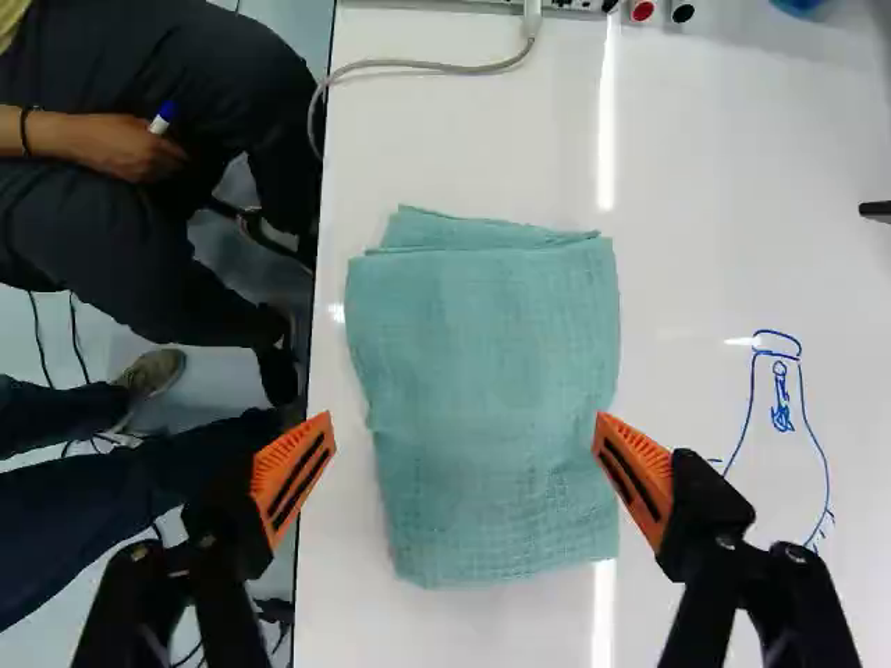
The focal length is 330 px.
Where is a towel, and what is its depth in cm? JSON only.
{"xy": [489, 404], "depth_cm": 22.3}
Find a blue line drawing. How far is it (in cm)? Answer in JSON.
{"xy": [781, 404], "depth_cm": 25.1}
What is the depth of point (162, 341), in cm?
52.0
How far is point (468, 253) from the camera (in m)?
0.231
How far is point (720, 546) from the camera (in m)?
0.101
